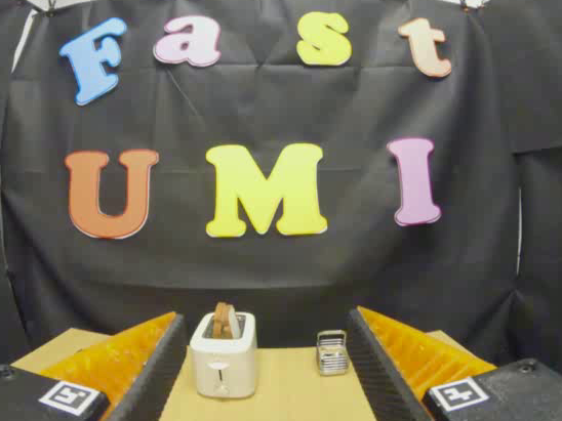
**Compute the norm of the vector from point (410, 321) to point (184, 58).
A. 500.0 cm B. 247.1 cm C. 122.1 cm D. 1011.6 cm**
C.

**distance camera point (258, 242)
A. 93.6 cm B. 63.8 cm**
A.

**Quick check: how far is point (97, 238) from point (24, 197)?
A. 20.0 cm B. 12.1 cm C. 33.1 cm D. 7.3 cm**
C.

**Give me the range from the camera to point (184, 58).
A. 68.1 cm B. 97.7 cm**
B.

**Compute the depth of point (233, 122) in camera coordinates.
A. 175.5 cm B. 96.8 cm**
B.

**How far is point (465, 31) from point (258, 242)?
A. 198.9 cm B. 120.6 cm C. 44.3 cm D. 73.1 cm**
B.

